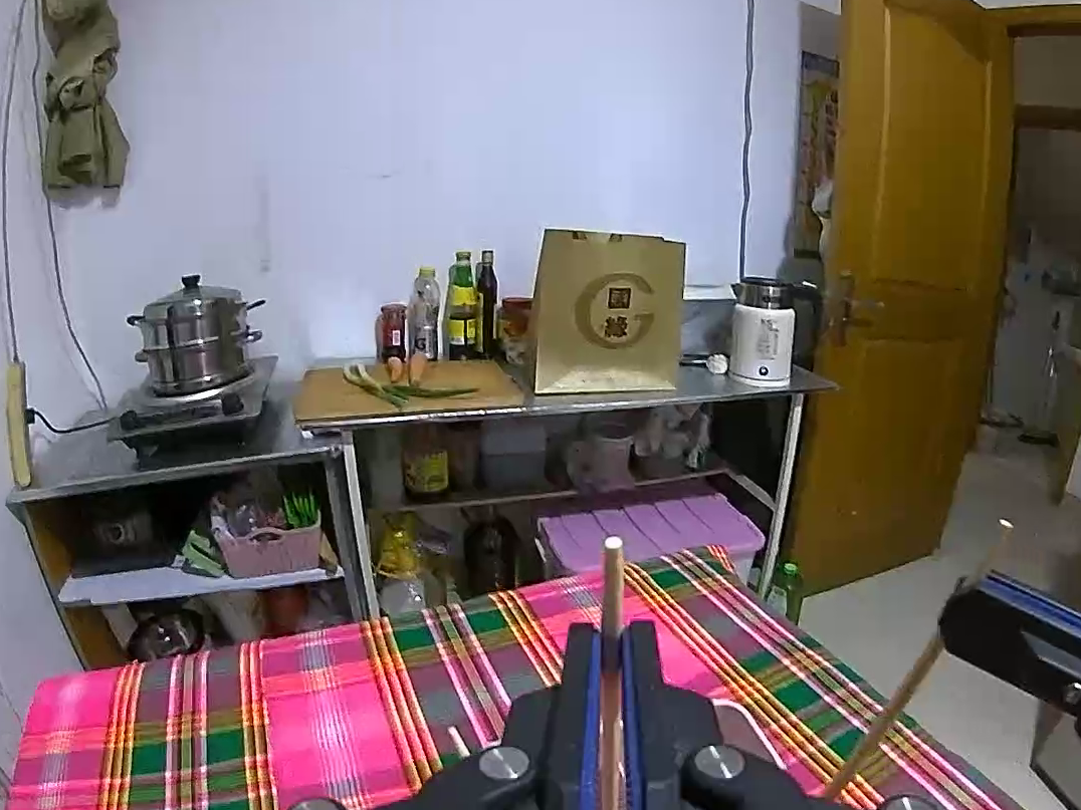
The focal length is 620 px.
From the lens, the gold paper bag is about 44.3 in away.
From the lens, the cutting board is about 42.9 in away.
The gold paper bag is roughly 11.6 in across.
